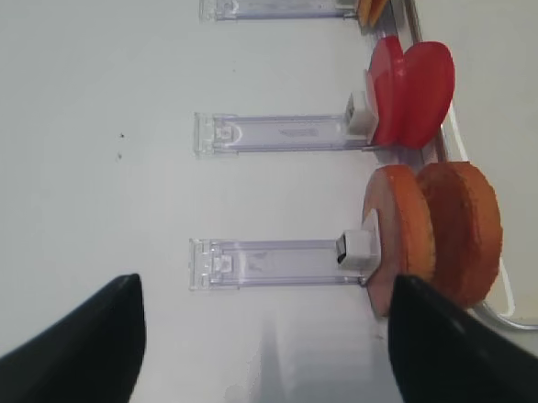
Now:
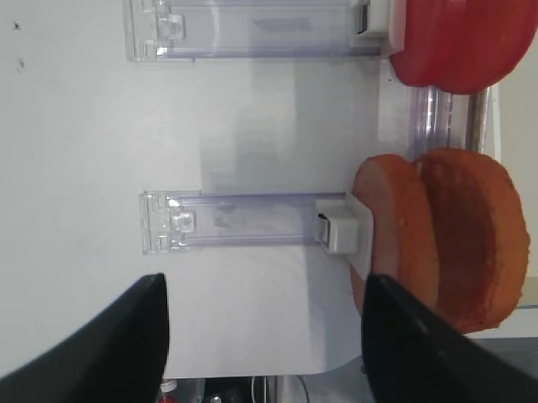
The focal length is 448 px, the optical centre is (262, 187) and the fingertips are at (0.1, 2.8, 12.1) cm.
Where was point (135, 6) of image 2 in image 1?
[201, 122]
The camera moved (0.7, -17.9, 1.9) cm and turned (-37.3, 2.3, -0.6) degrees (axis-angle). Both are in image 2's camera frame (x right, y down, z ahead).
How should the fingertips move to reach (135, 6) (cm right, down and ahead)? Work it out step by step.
Same point in image 1: (201, 122)
Lens distortion: small
Without the rotation = (201, 122) rotated by (37.3, -2.3, 0.6) degrees = (155, -274)
Shift in y = -274 − 6 = -280 px
Pixels from centre = -274 − 187 = -461 px
Depth = (focal length × move down − pixels from centre × move ahead) / shift = (448 × (-17.9) − (-461) × 1.9) / (-280) = (-8019.2 − (-875.9)) / (-280) = -7143.3 / (-280) = 25.5 cm
Right of the camera = (x − centre x) × depth / focal length = (135 − 262) × 25.5 / 448 = -7.2 cm
Down from the camera = (y − centre y) × depth / focal length = (6 − 187) × 25.5 / 448 = -10.3 cm
Offset = (right, down, depth) − fingertips = (-7.2, -10.3, 25.5) − (0.1, 2.8, 12.1) = (-7.3, -13.1, 13.4) cm
Between the fingers? no
